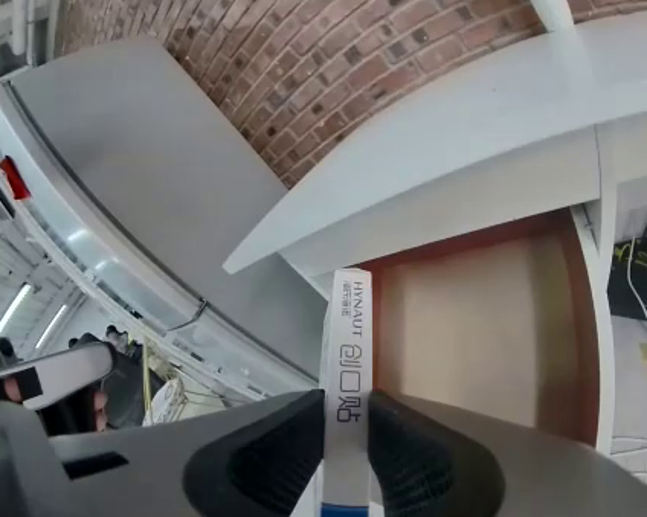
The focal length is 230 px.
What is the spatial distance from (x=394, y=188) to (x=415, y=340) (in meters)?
0.273

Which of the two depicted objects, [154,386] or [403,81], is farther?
[154,386]

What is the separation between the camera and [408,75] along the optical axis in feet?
1.657

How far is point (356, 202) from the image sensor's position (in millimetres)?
130

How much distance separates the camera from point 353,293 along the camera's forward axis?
0.117 m

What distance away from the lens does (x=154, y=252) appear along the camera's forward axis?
474 millimetres

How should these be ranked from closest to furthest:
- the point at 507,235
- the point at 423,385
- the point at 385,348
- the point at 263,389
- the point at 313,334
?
the point at 507,235
the point at 423,385
the point at 385,348
the point at 313,334
the point at 263,389

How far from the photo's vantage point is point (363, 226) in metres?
0.210

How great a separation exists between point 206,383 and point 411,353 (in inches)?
71.23

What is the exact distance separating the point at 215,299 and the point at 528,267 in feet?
2.038

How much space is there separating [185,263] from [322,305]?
0.460 metres

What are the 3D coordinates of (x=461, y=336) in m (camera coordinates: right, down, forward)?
(0.183, 0.102, 0.263)

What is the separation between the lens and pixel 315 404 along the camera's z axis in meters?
0.088

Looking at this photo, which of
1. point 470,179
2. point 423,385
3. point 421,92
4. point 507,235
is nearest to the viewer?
point 470,179

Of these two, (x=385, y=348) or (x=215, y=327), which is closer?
(x=385, y=348)

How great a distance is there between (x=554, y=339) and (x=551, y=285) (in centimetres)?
6.3

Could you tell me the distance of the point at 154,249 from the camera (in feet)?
1.559

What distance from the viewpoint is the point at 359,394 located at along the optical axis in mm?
95

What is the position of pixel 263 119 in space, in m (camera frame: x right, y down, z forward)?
(-0.216, -0.487, 0.754)

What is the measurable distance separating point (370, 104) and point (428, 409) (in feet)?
2.411

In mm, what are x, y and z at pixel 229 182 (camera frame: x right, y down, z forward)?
(-282, -230, 669)

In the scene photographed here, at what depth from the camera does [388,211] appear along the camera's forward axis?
0.185 metres

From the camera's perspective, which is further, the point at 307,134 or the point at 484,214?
the point at 307,134
